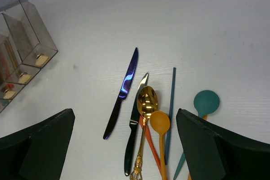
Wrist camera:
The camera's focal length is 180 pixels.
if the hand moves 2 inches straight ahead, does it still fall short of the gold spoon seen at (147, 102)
yes
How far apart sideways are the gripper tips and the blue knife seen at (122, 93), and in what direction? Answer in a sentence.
Relative to the jaws, the side-to-side position of the blue knife seen at (122, 93) is 0.2 inches to the left.
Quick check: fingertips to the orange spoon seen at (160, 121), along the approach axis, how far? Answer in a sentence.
The remaining forward travel before the fingers are even with the orange spoon seen at (160, 121) is 3.6 inches.
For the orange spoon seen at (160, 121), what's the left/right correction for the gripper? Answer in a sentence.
Seen from the wrist camera, the orange spoon seen at (160, 121) is offset from the fingertips by 2.7 inches to the right.
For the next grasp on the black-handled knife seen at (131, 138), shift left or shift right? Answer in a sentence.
For alignment with the black-handled knife seen at (131, 138), the direction of travel is right.
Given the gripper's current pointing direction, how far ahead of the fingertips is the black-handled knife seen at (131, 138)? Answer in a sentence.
Along the tool axis, the black-handled knife seen at (131, 138) sits beyond the tool tip by 3.2 inches.
